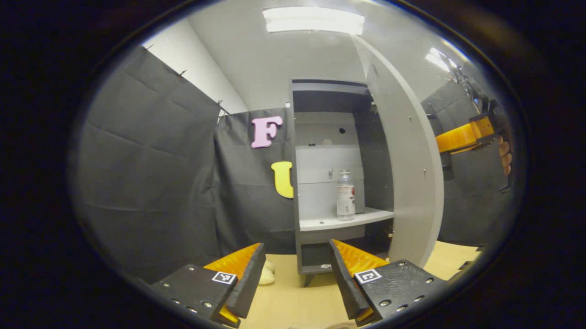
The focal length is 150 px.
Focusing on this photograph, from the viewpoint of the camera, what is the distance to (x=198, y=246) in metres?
0.712

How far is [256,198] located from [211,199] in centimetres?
37.3

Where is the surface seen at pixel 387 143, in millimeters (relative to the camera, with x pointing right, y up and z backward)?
(373, 104, -484)

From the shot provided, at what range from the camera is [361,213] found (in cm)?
57.3

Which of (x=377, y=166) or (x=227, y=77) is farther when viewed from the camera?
(x=227, y=77)

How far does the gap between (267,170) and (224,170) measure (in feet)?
1.221

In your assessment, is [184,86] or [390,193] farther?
[184,86]

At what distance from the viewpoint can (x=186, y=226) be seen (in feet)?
2.271

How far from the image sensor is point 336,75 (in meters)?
2.163

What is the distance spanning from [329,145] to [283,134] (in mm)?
622

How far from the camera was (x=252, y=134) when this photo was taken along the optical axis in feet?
4.362

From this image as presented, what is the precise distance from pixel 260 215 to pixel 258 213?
0.090 feet

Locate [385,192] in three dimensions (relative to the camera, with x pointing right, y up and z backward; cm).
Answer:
(39.2, -12.6, -52.0)

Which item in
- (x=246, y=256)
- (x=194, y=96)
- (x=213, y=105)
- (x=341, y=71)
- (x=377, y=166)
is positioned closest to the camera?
(x=246, y=256)

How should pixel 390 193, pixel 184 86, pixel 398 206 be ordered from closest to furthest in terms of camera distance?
pixel 398 206, pixel 390 193, pixel 184 86

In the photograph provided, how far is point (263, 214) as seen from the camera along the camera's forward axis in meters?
1.032

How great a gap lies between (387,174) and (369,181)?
0.614ft

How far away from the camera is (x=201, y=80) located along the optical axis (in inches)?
53.96

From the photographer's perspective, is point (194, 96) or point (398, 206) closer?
point (398, 206)

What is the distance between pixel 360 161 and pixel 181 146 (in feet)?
3.840

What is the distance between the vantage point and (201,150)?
1.018 meters

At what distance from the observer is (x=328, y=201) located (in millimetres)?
745

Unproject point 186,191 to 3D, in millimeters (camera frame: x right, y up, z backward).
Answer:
(-717, -191, -791)
